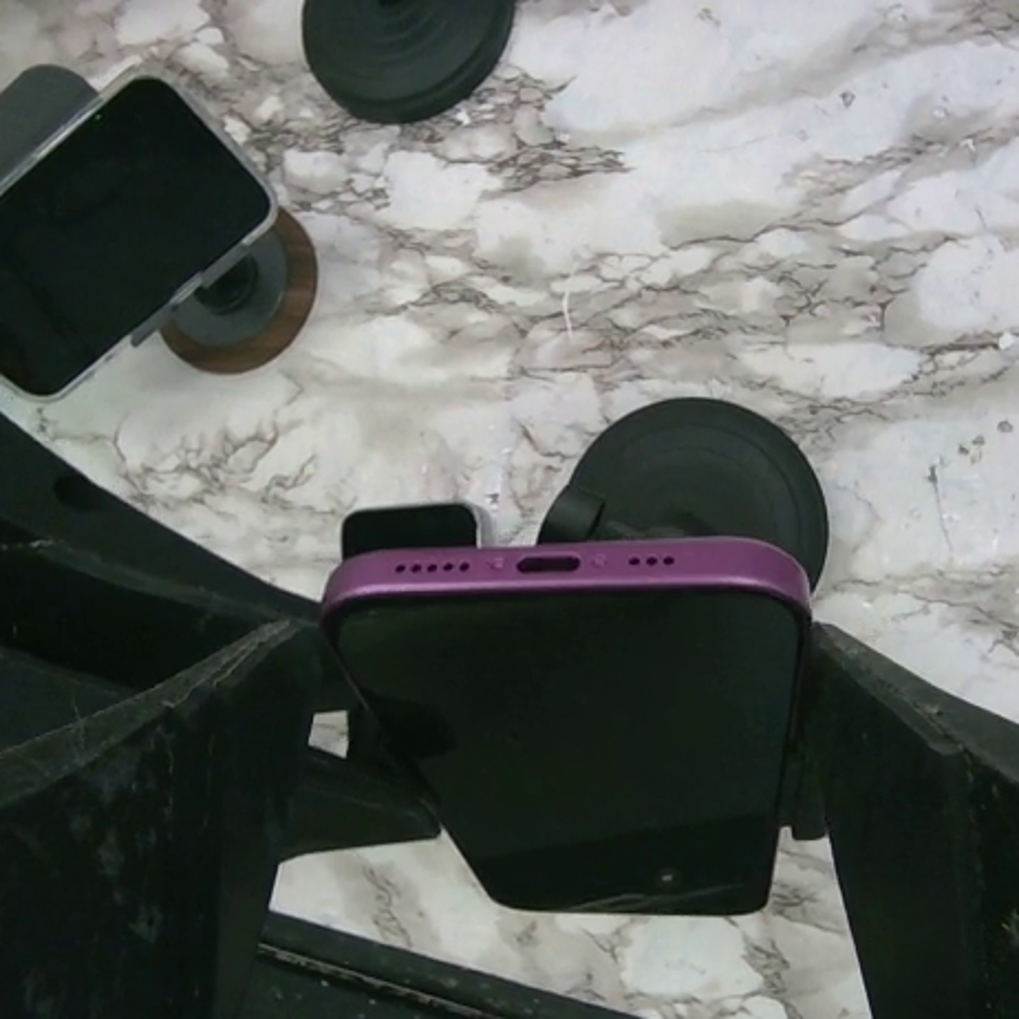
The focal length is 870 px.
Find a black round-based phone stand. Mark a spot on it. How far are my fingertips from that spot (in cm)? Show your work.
Where the fingertips would meet: pixel (550, 649), depth ≈ 14.9 cm
Black round-based phone stand: pixel (393, 60), depth ≈ 42.5 cm
Ahead = object depth - fingertip depth = 42.5 - 14.9 = 27.6 cm
Right of the fingertips ≈ -8.9 cm
Down from the fingertips ≈ -25.5 cm
Straight-line distance = √(ahead² + right² + down²) = √(27.6² + (-8.9)² + (-25.5)²) = 38.6 cm
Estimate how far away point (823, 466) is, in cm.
37.6
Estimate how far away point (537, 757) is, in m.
0.15
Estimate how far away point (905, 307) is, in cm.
37.6
